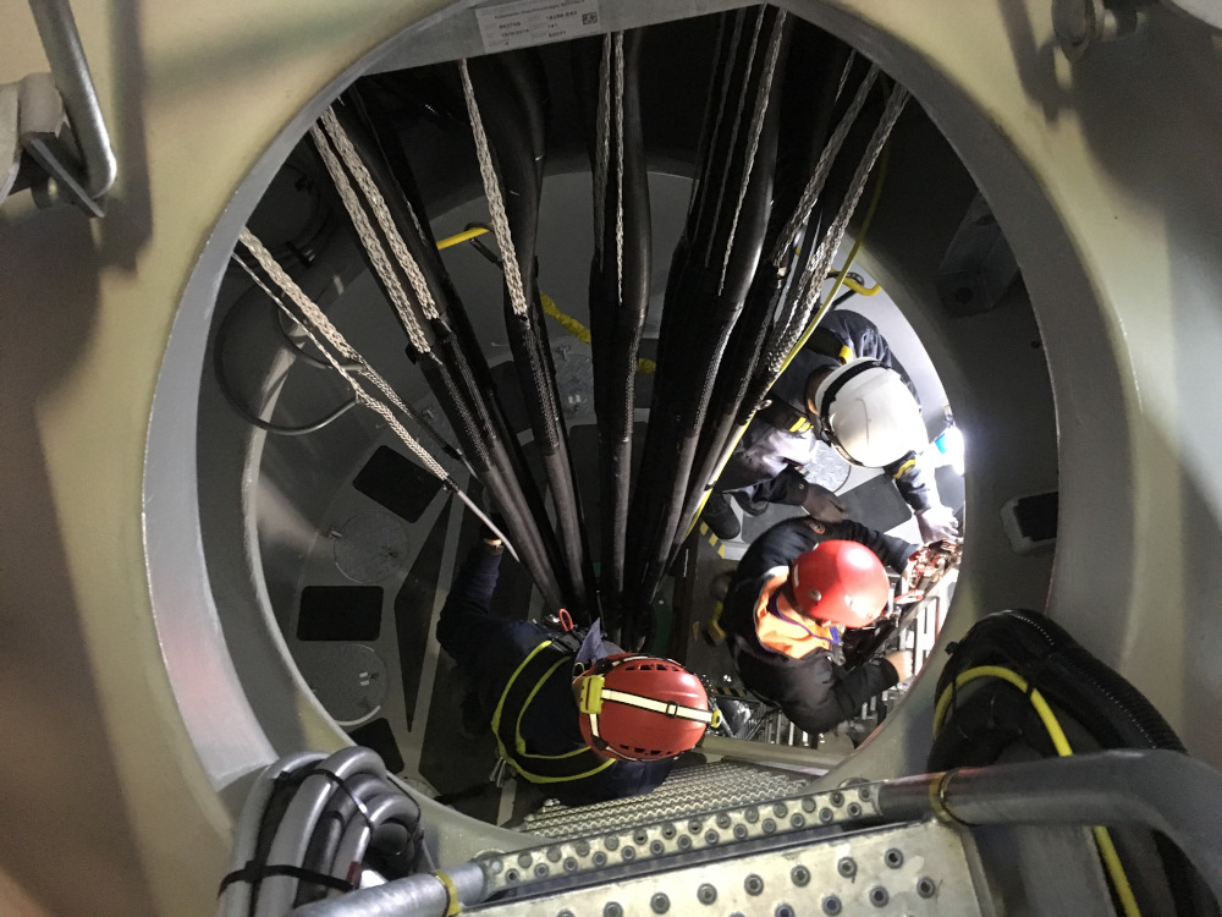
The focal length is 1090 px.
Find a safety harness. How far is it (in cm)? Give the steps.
Location: (518, 709)
Edge pixels: (530, 651), (549, 783)
Size in pixels = √((549 − 530)² + (783 − 651)²) = 133 px
Physical size ≈ 29.1 cm
Distance = focal length × physical size ÷ size in pixels = 1090 × 29.1 ÷ 133 = 238.5 cm
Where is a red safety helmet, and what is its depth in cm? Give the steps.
Location: (642, 707)
Edge pixels: (578, 698), (720, 718)
Size in pixels = √((720 − 578)² + (718 − 698)²) = 143 px
Physical size ≈ 27.1 cm
Distance = focal length × physical size ÷ size in pixels = 1090 × 27.1 ÷ 143 = 206.6 cm
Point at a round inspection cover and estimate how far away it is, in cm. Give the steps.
Location: (345, 680)
Edge pixels: (303, 648), (380, 708)
Size in pixels = √((380 − 303)² + (708 − 648)²) = 98 px
Physical size ≈ 26.0 cm
Distance = focal length × physical size ÷ size in pixels = 1090 × 26.0 ÷ 98 = 289.2 cm
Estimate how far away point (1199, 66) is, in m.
1.340
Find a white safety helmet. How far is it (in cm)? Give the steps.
Location: (869, 413)
Edge pixels: (826, 377), (919, 451)
Size in pixels = √((919 − 826)² + (451 − 377)²) = 119 px
Physical size ≈ 28.9 cm
Distance = focal length × physical size ÷ size in pixels = 1090 × 28.9 ÷ 119 = 264.7 cm
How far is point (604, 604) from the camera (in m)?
2.737
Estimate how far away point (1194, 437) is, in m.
1.356
